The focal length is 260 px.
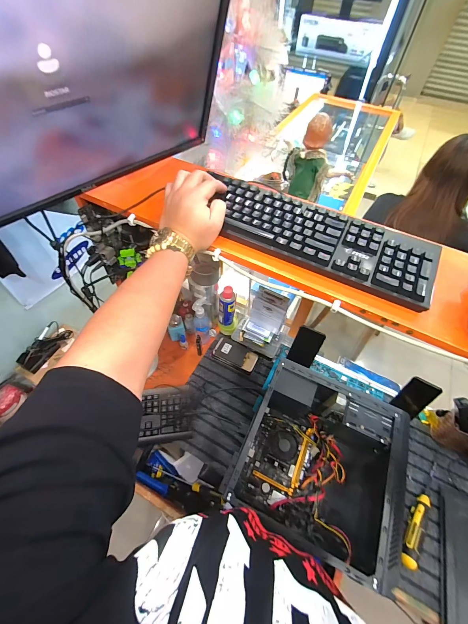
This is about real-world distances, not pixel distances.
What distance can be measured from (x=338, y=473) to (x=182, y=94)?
0.861 meters

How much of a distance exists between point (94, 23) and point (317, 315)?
1696mm

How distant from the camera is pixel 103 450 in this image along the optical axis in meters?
0.219

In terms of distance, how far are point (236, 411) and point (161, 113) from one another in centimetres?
73.9

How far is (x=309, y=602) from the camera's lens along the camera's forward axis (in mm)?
297

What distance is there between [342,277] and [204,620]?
1.333ft

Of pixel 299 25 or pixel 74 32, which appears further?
pixel 299 25

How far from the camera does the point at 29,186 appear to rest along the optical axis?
0.405 meters

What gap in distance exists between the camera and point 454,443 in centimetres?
72.7

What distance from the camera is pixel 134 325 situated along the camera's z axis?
0.302 meters

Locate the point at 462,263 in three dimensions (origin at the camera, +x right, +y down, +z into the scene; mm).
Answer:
(358, -76, 413)

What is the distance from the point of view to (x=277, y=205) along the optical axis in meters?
0.466

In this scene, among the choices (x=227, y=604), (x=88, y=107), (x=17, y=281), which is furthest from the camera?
(x=17, y=281)

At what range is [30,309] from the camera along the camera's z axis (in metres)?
1.194

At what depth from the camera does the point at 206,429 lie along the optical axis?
0.757 metres

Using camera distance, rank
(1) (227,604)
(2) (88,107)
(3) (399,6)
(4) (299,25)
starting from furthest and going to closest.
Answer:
(4) (299,25)
(3) (399,6)
(2) (88,107)
(1) (227,604)

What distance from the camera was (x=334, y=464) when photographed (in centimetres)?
65.3

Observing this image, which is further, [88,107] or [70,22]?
[88,107]

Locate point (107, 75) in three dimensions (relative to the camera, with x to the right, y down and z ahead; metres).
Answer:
(-0.169, -0.317, 0.353)

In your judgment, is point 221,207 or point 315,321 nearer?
point 221,207

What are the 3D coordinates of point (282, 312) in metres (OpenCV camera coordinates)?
(0.140, 0.001, 0.762)

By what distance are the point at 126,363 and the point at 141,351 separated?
0.027 m

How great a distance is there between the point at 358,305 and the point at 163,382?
64.4 cm
